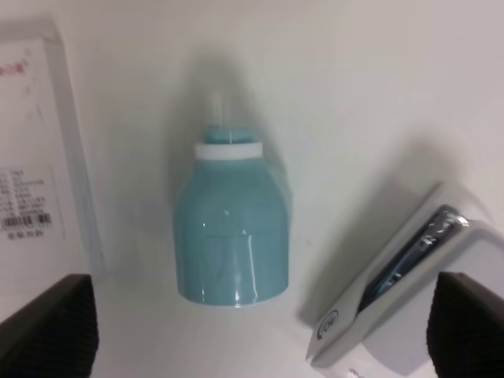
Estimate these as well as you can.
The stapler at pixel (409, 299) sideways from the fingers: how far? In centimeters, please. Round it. Right: 8 cm
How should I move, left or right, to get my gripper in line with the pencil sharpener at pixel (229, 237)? Left
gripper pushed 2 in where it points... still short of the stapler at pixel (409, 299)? Yes
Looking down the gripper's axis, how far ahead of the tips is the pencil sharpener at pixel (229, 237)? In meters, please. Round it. 0.10 m
